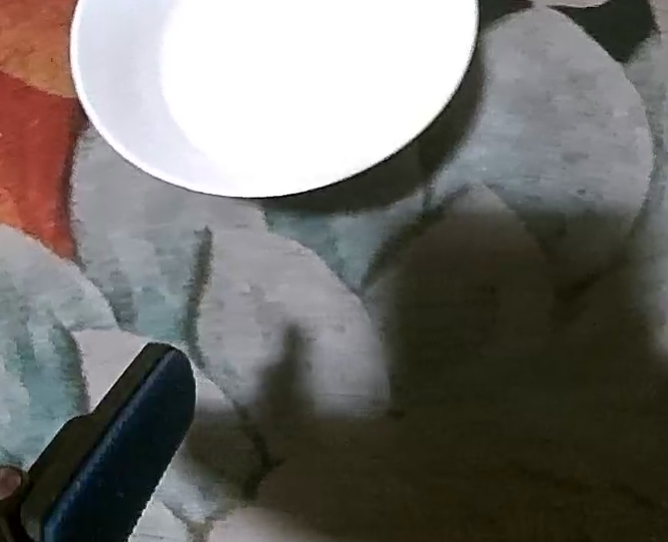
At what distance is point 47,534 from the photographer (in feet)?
0.233

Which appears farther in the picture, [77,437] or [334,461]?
[334,461]

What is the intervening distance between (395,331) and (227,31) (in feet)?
0.359

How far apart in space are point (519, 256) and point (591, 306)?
1.12 inches

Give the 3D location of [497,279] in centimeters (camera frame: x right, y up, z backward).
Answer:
(5.0, -0.3, -18.5)

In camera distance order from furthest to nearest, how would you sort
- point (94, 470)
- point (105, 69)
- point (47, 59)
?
point (47, 59) → point (105, 69) → point (94, 470)

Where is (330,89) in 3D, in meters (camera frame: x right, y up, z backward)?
(-0.002, 0.056, -0.185)

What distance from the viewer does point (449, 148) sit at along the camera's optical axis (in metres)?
0.195

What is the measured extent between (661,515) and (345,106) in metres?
0.165

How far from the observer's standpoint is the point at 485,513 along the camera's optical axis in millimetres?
171

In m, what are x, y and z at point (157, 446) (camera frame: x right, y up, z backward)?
(-0.032, -0.031, -0.103)

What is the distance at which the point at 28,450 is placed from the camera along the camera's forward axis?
179mm

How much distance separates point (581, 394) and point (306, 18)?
0.148 meters

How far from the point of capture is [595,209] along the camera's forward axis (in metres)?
0.189

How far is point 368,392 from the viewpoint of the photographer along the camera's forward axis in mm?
180

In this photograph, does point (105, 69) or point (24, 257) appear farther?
point (24, 257)

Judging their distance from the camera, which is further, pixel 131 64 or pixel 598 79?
pixel 598 79

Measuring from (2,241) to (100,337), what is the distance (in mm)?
52

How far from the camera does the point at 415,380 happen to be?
0.180 metres

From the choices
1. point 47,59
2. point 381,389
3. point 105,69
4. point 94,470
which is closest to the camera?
point 94,470

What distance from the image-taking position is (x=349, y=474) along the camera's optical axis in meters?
0.175

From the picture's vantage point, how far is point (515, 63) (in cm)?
20.0

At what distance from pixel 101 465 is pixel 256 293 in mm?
105
